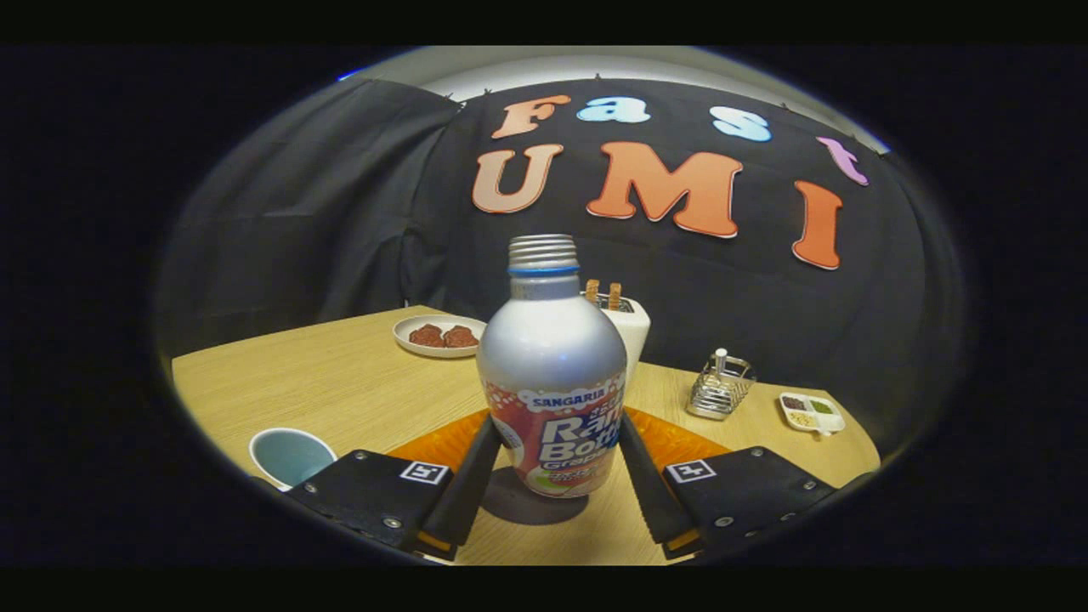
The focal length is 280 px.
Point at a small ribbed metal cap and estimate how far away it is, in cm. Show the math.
Pixel: (541, 252)
Edges: (509, 255), (575, 255)
Span in the image = 575 − 509 = 66 px
True span ≈ 2.5 cm
Depth = focal length × true span / span in the image = 280 × 2.5 / 66 = 10.6 cm
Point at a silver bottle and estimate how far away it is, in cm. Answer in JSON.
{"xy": [549, 355], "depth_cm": 9.3}
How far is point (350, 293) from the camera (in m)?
0.732
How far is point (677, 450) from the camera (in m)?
0.093
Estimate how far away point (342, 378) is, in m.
0.338
